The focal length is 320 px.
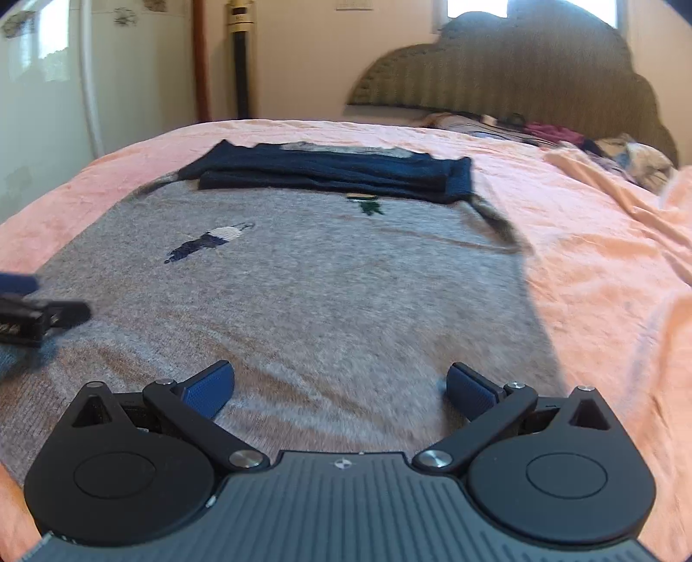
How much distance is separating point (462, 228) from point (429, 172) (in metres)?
0.101

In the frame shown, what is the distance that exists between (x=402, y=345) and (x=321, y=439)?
6.4 centimetres

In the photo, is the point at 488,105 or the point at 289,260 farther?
the point at 488,105

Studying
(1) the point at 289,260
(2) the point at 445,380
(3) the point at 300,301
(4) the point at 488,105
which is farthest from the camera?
(4) the point at 488,105

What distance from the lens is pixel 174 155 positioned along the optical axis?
0.503 metres

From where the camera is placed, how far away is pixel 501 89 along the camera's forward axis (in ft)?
3.727

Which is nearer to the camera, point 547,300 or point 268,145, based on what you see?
point 547,300

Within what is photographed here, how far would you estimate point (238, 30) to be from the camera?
956 mm

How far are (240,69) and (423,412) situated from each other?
4.682 ft

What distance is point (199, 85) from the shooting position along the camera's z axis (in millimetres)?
1278

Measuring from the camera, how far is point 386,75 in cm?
119.5

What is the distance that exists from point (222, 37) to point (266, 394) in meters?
1.724

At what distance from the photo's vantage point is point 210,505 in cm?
4.3

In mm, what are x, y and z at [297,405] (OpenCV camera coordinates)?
(-19, 49, 130)

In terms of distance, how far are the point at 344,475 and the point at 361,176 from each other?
1.085ft

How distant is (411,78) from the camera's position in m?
1.188

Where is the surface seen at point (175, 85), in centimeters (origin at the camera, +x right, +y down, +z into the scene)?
(-78.5, -96.6, 114.6)

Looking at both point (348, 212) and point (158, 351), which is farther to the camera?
point (348, 212)

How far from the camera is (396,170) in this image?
1.136 feet

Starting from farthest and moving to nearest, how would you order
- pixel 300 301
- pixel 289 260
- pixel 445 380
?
pixel 289 260
pixel 300 301
pixel 445 380

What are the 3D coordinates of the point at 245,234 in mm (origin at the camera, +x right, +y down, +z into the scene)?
(-78, -45, 249)

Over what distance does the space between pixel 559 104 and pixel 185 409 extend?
1766 millimetres

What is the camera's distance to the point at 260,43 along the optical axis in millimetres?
1140
